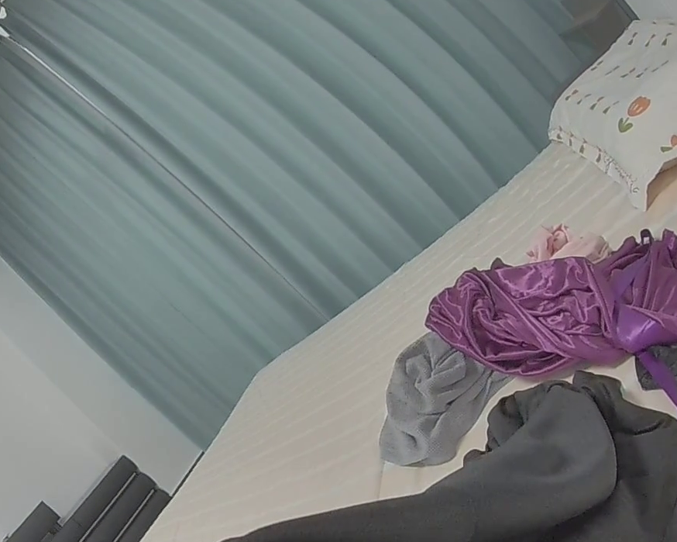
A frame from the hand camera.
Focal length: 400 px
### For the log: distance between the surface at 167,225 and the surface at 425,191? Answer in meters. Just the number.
1.28

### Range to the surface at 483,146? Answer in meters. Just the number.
1.57

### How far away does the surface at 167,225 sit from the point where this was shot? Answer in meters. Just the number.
2.01

